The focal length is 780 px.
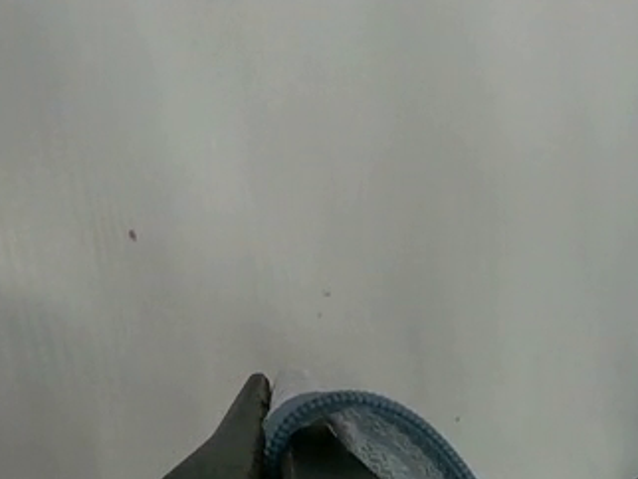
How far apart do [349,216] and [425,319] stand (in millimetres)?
62

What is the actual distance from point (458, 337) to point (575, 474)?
13.1 cm

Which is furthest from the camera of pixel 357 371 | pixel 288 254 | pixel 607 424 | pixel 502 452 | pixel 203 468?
pixel 607 424

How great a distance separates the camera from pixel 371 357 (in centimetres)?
31.2

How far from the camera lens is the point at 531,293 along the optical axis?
0.38 m

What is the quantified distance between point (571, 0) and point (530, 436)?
0.21 m

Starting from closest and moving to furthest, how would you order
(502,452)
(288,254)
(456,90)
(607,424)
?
(288,254) → (456,90) → (502,452) → (607,424)

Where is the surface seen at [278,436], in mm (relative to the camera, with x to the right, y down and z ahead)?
(-6, 28, 108)

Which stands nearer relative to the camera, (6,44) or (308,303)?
(6,44)

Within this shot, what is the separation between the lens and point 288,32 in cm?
27.8

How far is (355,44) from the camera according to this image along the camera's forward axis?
299 mm

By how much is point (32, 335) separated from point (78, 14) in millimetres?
95

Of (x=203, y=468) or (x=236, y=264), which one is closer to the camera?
(x=203, y=468)

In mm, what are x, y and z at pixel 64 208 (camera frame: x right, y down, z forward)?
(-76, -9, 228)

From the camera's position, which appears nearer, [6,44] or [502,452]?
[6,44]

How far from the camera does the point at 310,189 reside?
0.944 ft

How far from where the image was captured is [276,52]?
0.904 feet

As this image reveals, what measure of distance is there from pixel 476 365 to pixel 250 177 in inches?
5.91

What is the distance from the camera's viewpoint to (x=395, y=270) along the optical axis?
0.32 metres

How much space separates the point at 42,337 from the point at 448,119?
0.628 ft

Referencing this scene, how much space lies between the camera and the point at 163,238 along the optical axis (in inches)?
9.84

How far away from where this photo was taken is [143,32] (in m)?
0.24

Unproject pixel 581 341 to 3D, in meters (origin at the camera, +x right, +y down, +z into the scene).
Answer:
(0.137, 0.054, 0.409)
